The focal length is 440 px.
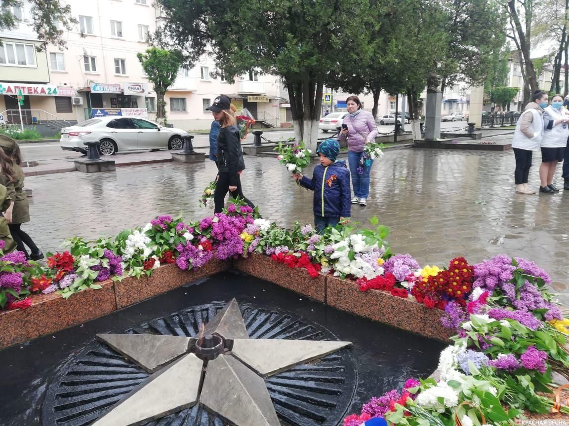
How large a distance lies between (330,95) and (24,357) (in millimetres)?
20624

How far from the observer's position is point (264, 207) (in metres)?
7.76

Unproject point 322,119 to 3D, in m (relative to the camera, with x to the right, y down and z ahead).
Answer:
(2.78, -6.79, 32.00)

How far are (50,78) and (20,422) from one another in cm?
3779

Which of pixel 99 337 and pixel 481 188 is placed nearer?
pixel 99 337

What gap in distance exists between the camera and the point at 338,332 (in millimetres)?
3361

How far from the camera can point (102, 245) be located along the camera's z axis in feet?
13.1

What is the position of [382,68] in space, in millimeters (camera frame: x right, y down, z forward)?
(3420, -5083, 15461)

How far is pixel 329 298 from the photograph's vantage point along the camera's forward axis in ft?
12.4

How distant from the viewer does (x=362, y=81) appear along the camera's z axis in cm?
1844

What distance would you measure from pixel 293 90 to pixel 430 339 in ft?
45.1

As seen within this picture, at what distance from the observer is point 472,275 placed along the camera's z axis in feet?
9.71

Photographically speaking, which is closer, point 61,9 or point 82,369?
point 82,369

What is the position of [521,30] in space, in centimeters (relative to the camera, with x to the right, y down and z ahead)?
(1123, -868, 2091)

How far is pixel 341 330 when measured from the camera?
3395mm

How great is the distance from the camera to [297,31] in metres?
12.9

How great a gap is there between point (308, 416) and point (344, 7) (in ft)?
39.7

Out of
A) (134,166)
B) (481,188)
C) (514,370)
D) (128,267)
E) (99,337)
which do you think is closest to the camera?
(514,370)

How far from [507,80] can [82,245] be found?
288 ft

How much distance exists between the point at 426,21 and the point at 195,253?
49.8 feet

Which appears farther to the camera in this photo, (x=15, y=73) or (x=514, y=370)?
(x=15, y=73)

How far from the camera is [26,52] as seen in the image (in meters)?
32.5

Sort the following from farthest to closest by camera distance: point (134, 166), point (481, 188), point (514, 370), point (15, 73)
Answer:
point (15, 73), point (134, 166), point (481, 188), point (514, 370)
